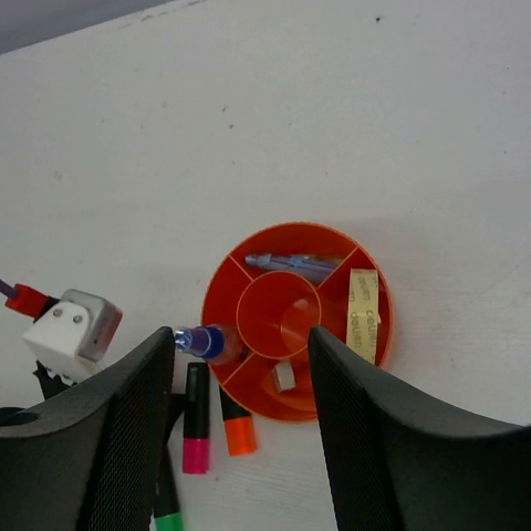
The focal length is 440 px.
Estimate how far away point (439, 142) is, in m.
0.401
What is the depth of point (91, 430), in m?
0.069
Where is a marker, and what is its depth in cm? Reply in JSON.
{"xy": [196, 426], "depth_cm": 41.8}
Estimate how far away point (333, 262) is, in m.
0.350
